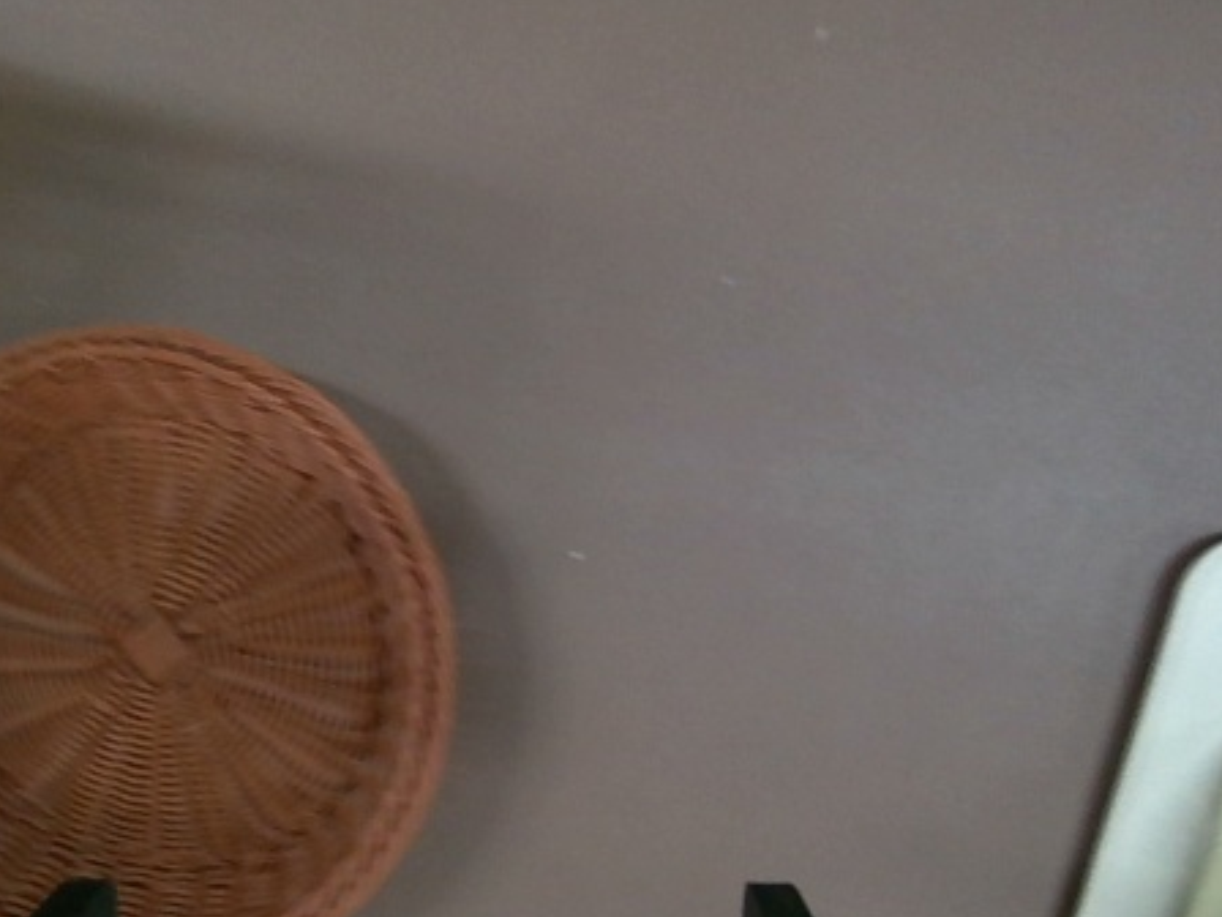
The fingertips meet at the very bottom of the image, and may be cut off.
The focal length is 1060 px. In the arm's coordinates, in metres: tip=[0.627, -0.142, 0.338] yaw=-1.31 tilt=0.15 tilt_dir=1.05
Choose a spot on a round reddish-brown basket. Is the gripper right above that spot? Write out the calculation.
Round reddish-brown basket: at (137, 634)
Going straight down, the gripper lands at: (563, 627)
Gap right in the picture ≈ -0.201 m
Gap up in the picture ≈ -0.002 m
Picture right, in the arm's axes = (cos(yaw), sin(yaw)) = (cos(-1.31), sin(-1.31)) = (0.258, -0.966)
Picture up, in the arm's axes = (-sin(yaw), cos(yaw)) = (0.966, 0.258)
Move = gap right × picture right + gap up × picture up = -0.201 × (0.258, -0.966) + (-0.002) × (0.966, 0.258) = (-0.054, 0.194) m
Target = tip + move = (0.627, -0.142) + (-0.054, 0.194) = (0.573, 0.052) m
Distance to move = √((-0.054)² + 0.194²) = 0.201 m
Lined up (within 0.02 m)? 0.201 ≥ 0.02, so no
